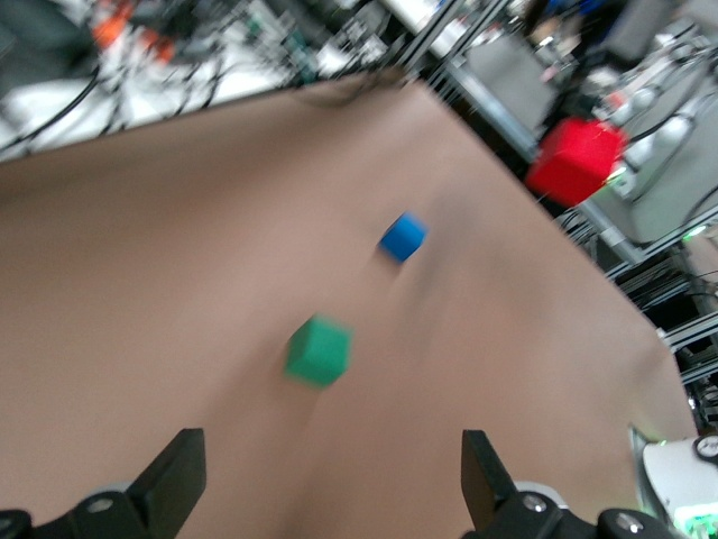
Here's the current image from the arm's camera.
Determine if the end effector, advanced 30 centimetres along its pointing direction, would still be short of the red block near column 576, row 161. No
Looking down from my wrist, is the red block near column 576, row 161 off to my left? No
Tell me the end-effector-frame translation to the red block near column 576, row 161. Right: 16.3 centimetres, then up: 13.0 centimetres, then forward: 15.8 centimetres
